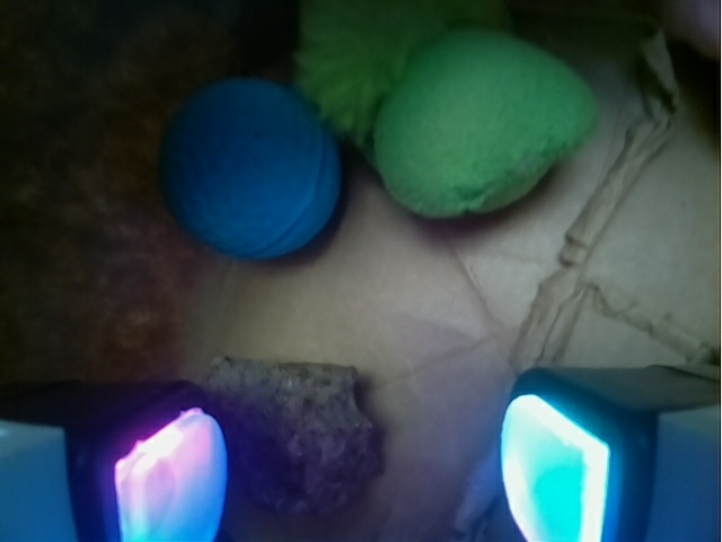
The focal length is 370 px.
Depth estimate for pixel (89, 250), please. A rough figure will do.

9 cm

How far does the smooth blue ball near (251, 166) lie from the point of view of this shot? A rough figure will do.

7 cm

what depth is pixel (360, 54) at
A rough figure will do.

7 cm

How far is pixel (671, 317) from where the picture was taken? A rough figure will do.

7 cm

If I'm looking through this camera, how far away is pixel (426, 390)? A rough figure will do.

8 cm

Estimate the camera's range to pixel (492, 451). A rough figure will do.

8 cm

